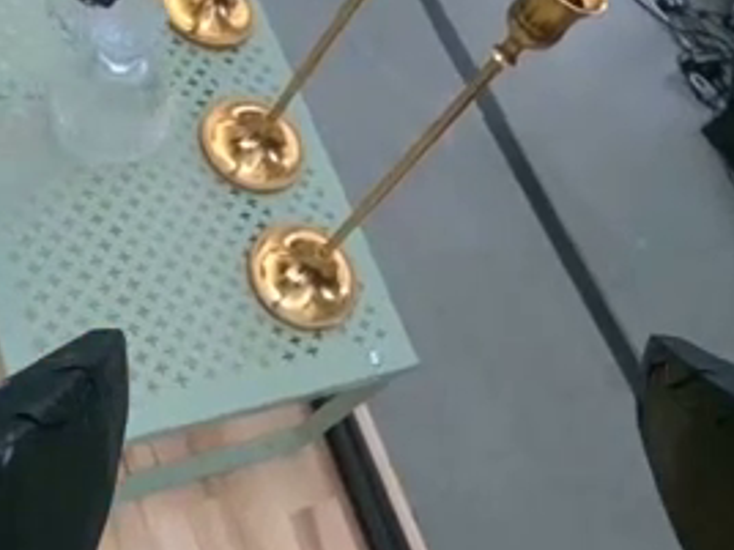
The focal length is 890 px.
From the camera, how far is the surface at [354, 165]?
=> 202.9 cm
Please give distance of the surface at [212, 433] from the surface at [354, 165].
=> 147.0 cm
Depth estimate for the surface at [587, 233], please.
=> 230.9 cm
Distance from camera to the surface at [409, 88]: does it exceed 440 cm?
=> Nope
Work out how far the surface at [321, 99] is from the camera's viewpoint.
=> 207.7 cm
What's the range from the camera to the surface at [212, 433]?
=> 60.6 cm
